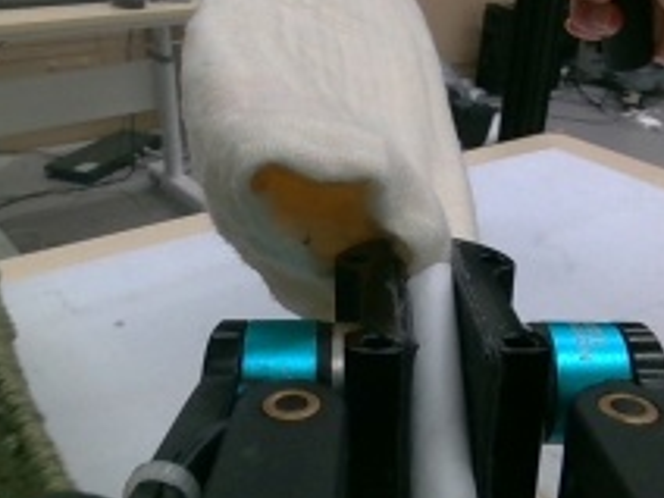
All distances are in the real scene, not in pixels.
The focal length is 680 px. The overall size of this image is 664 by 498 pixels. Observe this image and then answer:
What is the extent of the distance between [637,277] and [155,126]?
2302 mm

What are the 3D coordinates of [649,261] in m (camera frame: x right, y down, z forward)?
(0.246, 0.010, 0.517)

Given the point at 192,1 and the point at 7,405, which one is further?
the point at 192,1

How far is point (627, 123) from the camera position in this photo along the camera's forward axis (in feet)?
10.285

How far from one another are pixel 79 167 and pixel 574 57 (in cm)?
283.8

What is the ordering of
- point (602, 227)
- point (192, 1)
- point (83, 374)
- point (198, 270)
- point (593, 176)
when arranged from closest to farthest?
point (83, 374) → point (198, 270) → point (602, 227) → point (593, 176) → point (192, 1)

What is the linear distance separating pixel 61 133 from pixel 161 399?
2.485 meters

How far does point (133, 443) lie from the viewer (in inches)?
13.38

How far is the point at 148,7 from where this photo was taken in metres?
1.560

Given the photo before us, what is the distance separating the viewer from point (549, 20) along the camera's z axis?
4.829 ft

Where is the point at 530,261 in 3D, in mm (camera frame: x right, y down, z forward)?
(152, 10, 514)

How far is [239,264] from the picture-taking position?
19.80 inches

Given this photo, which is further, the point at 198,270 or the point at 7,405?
the point at 198,270

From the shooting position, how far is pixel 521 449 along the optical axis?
0.080m

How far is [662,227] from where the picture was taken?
571mm

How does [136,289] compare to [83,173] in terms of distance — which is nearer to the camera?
[136,289]

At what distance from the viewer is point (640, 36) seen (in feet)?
1.077

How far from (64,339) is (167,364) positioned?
0.073m

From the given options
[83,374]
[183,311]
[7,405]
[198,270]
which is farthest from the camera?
[198,270]

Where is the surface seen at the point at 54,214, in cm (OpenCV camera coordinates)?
(-85.3, -10.5, 212.3)

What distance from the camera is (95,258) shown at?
1.671 feet

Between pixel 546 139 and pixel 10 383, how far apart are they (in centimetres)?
75.9

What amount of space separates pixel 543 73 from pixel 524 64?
48 millimetres
